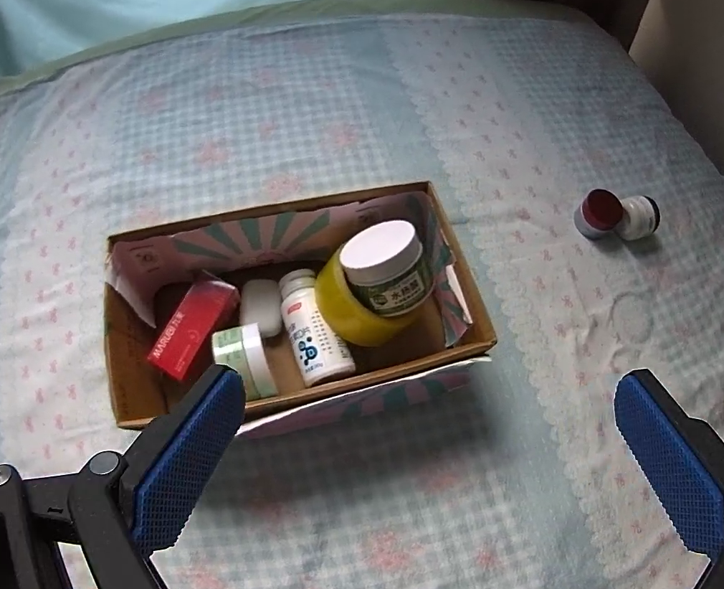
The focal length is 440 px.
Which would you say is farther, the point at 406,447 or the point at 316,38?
the point at 316,38

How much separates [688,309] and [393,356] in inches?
15.70

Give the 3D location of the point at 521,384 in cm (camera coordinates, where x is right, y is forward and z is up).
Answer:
(16.7, 44.4, -9.9)

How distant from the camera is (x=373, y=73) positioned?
0.616m

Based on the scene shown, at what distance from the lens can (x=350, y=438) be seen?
1.374ft

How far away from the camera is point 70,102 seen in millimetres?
570

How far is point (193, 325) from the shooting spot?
1.352ft

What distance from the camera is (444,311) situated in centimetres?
44.7

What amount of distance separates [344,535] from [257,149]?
0.463 m

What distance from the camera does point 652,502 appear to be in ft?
1.221

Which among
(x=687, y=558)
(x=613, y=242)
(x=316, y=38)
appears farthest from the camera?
(x=316, y=38)

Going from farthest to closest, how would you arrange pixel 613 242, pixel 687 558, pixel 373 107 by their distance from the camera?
pixel 373 107
pixel 613 242
pixel 687 558

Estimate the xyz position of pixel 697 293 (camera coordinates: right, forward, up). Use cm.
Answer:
(45.3, 47.9, -1.0)

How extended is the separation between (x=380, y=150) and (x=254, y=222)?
22.9 centimetres

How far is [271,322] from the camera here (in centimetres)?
45.0

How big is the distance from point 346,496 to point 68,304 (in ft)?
1.256

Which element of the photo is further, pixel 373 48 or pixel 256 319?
pixel 373 48

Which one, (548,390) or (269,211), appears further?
(548,390)

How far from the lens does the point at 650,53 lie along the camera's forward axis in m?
0.775

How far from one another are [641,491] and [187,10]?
1.201 meters

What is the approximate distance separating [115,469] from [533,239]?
0.525 meters

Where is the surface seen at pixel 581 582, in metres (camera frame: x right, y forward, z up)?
(0.205, 0.341, -0.305)

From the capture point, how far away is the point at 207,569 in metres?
0.355
